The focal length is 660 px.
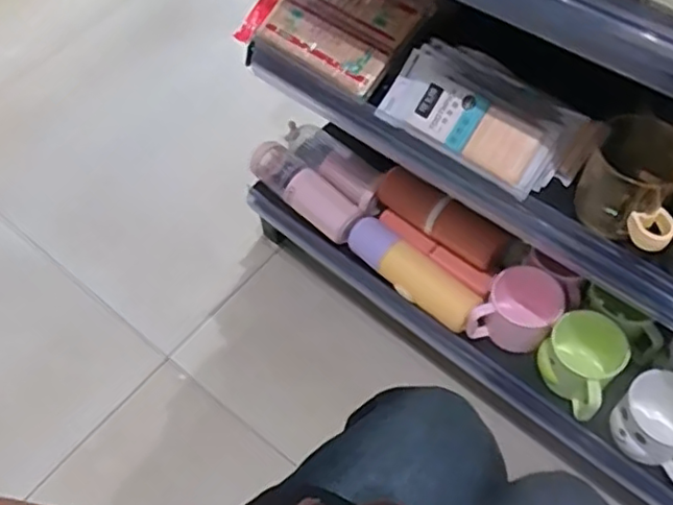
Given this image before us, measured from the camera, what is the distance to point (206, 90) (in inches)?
57.01

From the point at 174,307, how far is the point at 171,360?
0.38 m

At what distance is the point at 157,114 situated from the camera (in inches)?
56.88

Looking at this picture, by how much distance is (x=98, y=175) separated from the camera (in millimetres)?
1453

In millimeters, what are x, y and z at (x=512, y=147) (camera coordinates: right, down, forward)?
(190, -113, 716)

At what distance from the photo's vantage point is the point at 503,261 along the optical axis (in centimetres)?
94.4

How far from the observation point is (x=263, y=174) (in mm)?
1086

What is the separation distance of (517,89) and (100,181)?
103.2cm

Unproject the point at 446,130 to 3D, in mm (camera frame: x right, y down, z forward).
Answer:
(122, -136, 742)

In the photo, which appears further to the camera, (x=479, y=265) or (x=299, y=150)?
(x=299, y=150)

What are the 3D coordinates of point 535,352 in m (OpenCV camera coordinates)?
(0.263, 0.132, 0.879)

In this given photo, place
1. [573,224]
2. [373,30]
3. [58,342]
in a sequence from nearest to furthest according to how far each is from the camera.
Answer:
[573,224], [373,30], [58,342]

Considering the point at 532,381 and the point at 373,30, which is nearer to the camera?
the point at 373,30

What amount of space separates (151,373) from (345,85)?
1.960ft

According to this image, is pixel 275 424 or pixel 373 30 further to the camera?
pixel 275 424

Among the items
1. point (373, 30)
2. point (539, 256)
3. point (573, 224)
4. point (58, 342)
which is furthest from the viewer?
point (58, 342)

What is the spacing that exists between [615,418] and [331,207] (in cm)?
48.3

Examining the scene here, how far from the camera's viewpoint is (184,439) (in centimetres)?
109.4

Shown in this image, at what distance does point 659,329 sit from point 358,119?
0.46 meters

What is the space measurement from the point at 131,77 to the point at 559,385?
1102 millimetres

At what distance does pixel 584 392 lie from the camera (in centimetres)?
81.5

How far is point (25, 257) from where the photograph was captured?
147.2cm

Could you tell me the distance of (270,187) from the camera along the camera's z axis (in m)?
1.10
